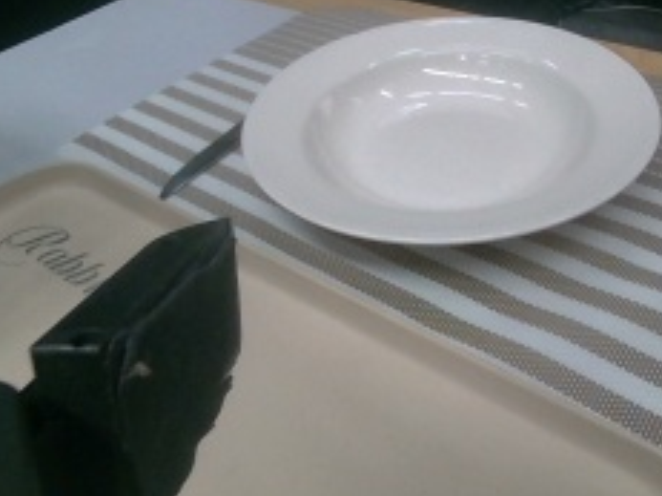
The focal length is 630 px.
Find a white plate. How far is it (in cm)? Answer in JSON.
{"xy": [448, 130], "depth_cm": 35.9}
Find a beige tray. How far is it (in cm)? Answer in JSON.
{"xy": [388, 460], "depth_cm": 21.6}
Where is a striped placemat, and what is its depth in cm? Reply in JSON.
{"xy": [577, 302], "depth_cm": 26.5}
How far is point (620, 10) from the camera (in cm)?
194.6
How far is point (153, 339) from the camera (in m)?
0.066
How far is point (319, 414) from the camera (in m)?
0.232
